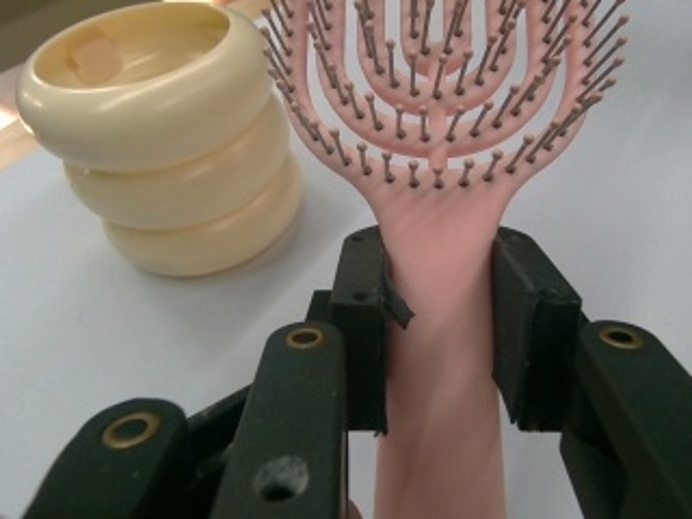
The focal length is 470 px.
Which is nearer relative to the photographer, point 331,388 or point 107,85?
point 331,388

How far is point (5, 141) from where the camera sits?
1.270 feet

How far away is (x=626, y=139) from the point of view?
0.272 meters

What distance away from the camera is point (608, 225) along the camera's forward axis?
230mm

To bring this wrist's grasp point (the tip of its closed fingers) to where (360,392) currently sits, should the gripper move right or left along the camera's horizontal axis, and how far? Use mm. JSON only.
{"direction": "left", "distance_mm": 17}

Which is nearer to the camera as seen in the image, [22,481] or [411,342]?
[411,342]

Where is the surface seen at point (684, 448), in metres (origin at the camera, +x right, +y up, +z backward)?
(0.033, -0.019, -0.043)

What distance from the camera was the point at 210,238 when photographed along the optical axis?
0.735 feet

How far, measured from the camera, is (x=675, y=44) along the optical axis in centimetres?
33.3

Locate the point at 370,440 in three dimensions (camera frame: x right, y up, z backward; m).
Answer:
(0.010, -0.069, -0.179)

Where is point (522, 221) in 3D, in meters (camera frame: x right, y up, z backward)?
(0.093, 0.020, -0.240)

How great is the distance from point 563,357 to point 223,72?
0.544ft

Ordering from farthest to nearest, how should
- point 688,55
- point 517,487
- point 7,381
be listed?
point 688,55
point 7,381
point 517,487

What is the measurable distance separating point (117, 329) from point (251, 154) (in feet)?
0.346

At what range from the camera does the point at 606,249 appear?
221mm

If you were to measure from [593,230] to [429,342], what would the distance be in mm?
185

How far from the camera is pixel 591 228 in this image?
23.1 centimetres

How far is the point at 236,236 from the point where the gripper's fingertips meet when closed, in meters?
0.138

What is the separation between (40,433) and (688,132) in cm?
37.2

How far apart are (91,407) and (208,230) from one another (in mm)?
89

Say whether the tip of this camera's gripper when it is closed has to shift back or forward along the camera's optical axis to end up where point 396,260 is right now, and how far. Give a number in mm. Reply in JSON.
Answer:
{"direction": "back", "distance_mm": 22}

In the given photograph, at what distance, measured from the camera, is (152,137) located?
0.596ft

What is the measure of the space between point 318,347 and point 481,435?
0.039 metres

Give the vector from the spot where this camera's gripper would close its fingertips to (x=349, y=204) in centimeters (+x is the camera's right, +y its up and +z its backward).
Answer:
(-1.7, 3.3, -15.6)

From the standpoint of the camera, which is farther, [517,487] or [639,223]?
[639,223]

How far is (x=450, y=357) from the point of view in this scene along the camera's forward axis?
3.35 inches

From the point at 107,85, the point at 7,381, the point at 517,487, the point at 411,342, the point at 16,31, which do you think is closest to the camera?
the point at 411,342
